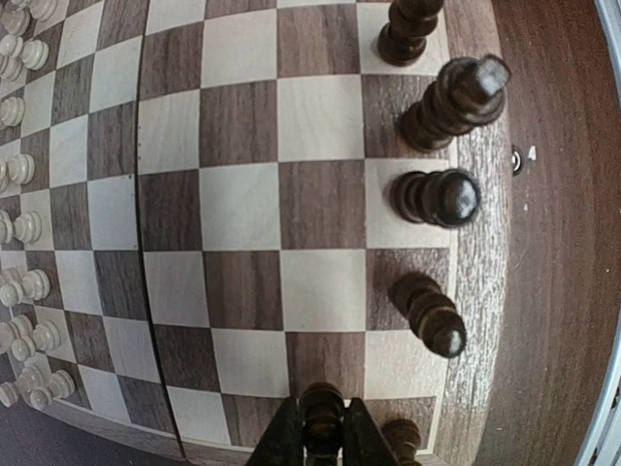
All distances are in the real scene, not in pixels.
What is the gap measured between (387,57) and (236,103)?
5.6 cm

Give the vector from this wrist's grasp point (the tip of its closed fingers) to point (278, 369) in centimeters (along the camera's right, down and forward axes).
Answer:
(-1.7, -0.3, 2.7)

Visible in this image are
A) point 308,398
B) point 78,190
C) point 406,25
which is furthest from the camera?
point 78,190

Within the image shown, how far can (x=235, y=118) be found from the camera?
10.8 centimetres

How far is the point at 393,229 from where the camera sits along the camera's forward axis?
0.109 m

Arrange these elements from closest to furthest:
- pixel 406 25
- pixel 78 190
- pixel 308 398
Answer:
pixel 406 25
pixel 308 398
pixel 78 190

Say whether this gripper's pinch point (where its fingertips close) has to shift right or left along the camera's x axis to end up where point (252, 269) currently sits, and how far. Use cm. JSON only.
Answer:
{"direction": "left", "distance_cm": 2.5}

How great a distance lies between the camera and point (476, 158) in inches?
4.08

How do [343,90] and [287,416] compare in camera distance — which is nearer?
[287,416]

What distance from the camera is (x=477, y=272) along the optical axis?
0.109 metres

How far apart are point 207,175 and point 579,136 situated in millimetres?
170

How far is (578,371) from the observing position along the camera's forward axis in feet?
0.441

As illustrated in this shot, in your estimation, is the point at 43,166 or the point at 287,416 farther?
the point at 43,166

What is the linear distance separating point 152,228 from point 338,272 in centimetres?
7.3

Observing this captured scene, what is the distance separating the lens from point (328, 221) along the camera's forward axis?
0.111 meters

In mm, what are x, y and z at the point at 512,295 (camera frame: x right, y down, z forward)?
(90, 25, 132)

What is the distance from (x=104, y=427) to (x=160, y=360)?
0.251ft

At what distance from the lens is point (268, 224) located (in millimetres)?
113

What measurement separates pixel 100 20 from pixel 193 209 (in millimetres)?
109

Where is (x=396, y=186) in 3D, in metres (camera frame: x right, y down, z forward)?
(0.025, -0.018, 0.104)

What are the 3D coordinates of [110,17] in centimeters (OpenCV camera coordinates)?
(-9.7, -10.4, 10.6)

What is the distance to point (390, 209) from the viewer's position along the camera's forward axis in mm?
109

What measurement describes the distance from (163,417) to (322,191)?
129 mm

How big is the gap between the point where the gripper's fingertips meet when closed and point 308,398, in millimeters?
6

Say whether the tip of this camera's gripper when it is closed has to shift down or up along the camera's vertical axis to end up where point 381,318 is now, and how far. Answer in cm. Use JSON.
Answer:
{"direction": "up", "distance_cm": 2.5}

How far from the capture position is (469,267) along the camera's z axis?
10.9cm
